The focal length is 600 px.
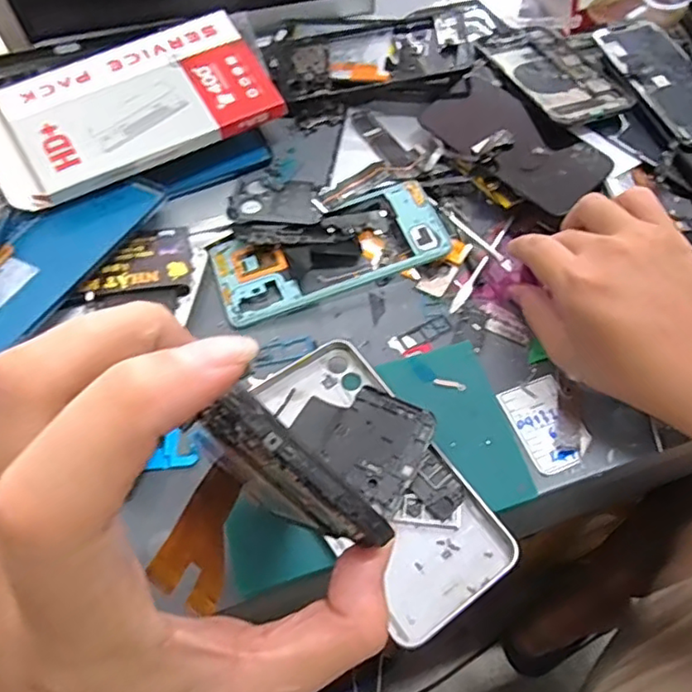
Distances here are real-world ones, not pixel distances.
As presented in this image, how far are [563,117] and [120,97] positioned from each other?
0.322 meters

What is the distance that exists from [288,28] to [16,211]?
277 mm

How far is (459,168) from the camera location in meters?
0.461

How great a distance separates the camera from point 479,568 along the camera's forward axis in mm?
299

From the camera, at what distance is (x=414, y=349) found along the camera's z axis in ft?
1.280

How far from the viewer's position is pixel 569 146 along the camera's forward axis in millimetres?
441

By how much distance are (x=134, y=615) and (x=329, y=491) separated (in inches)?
2.24

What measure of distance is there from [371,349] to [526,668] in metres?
0.758

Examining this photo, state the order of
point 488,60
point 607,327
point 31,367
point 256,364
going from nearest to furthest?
point 31,367 → point 607,327 → point 256,364 → point 488,60

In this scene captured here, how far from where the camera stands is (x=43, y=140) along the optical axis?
0.432 m

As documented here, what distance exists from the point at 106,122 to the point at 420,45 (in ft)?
0.839

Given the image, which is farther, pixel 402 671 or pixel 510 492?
pixel 402 671

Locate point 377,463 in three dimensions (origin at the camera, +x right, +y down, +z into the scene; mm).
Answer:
(18, 65, 326)

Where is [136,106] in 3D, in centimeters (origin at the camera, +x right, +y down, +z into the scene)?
(-14.6, -16.9, 44.4)

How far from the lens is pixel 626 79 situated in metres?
0.453

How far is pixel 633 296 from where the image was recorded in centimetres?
29.4

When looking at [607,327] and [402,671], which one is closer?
[607,327]

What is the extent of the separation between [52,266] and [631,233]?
14.06 inches

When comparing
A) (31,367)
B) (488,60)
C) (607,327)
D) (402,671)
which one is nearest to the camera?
(31,367)

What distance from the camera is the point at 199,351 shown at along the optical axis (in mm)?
133

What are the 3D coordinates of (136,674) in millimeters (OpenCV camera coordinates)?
(-50, 79, 151)

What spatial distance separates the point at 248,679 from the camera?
0.172 meters

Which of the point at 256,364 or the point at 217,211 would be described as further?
the point at 217,211
